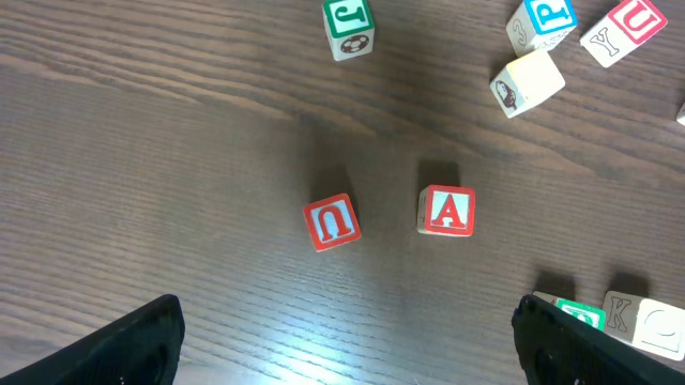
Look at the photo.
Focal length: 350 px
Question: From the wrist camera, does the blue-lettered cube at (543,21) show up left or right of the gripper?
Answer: I'd say right.

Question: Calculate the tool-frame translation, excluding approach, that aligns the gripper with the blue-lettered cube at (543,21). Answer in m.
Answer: Shift 0.134 m right and 0.074 m up.

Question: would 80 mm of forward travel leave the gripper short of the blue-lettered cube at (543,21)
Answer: yes

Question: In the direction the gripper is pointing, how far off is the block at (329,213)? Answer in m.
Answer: Still 0.119 m.

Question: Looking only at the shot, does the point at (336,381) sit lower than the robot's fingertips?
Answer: Yes.

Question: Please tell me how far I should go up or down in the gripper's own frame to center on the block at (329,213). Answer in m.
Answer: It's 0.035 m down.

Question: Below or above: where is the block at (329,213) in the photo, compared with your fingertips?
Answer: The block at (329,213) appears above the fingertips in the photo.

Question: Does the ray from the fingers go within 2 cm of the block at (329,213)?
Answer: no

